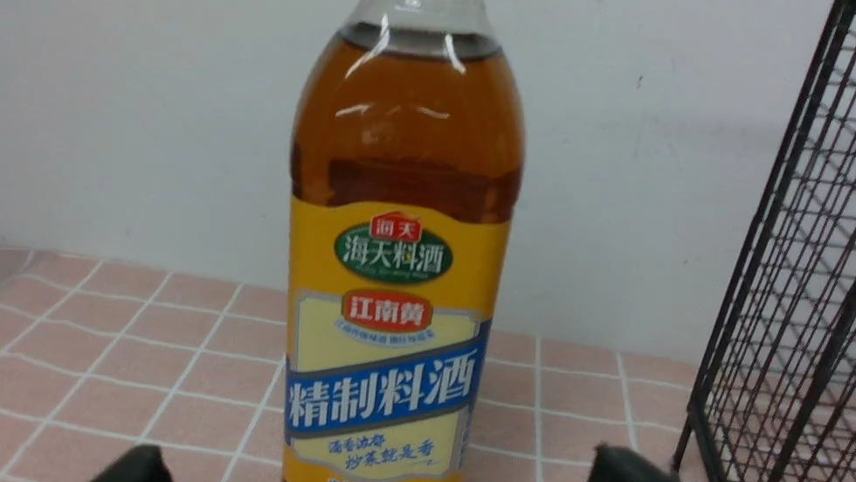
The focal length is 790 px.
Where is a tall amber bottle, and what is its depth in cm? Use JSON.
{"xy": [408, 126], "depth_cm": 22.9}
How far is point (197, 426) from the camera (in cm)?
39.6
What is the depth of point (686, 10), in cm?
38.9
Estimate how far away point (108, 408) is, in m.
0.401
